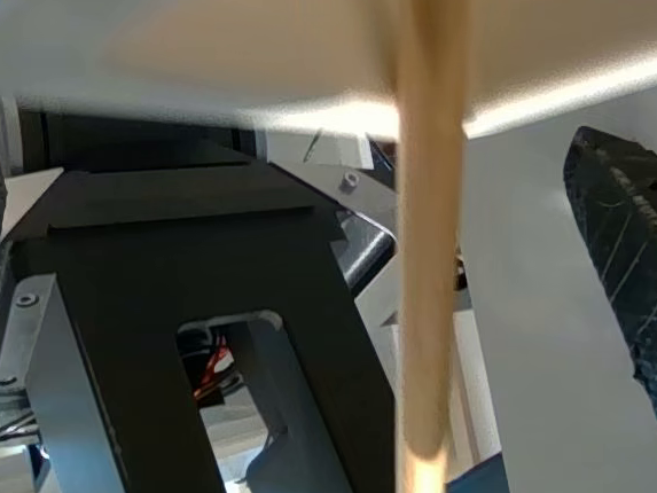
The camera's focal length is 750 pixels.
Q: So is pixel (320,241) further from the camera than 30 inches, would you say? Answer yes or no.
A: no
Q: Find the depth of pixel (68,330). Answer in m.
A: approx. 0.334 metres
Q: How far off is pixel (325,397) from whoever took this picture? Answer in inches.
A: approx. 14.8 inches
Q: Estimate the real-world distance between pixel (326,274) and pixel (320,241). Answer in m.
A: approx. 0.021 metres
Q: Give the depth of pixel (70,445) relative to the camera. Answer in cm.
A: approx. 35.8 centimetres
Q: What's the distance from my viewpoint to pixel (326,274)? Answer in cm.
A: approx. 41.5 centimetres
